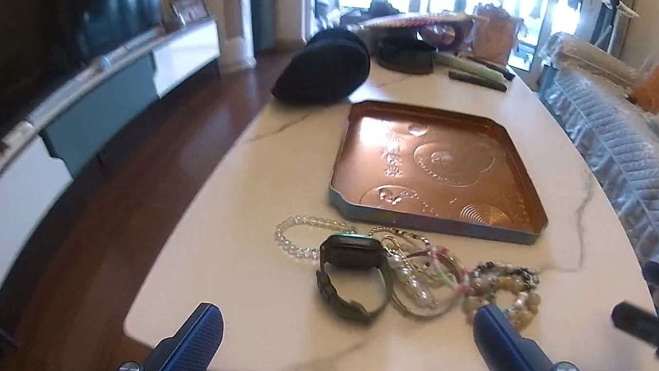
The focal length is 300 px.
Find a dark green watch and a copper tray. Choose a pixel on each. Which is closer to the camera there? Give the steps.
Dark green watch: at (345, 251), depth ~ 22.9 cm
Copper tray: at (433, 170), depth ~ 35.8 cm
Comparison: 22.9 < 35.8
Answer: dark green watch
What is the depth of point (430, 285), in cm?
24.7
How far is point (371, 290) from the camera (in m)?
0.24
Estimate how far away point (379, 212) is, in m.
0.28
